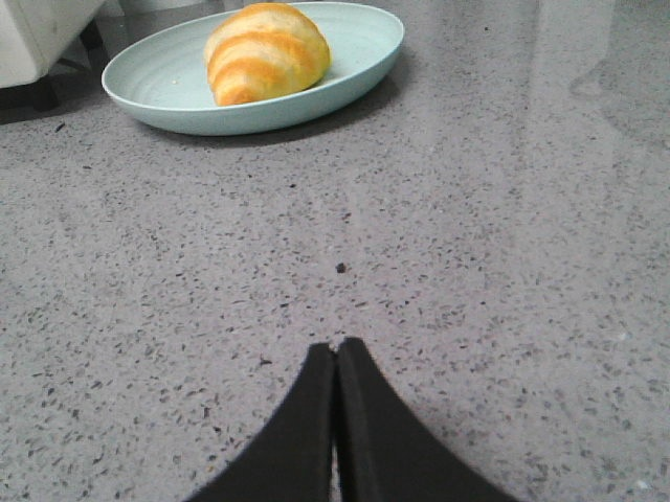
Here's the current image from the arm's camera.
The point at (501, 126) closer than the point at (187, 229)? No
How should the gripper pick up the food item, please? Grasp it gently from its sides with light force, so that it isn't squashed or torn.
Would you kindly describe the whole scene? A pale green dish holding a golden, croissant-like piece of bread sits on a speckled grey countertop, near the top of the view. Part of a whitish object with a dark base shows at the upper left, and the dark tips of the gripper reach in from the bottom. Most of the counter in between is empty.
At what distance from the camera does the pale green plate at (158, 89) appear? Approximately 37.4 cm
Between the point at (496, 454) and the pale green plate at (158, 89), how far is it? Approximately 33.7 cm
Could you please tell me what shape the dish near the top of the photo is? Round and shallow
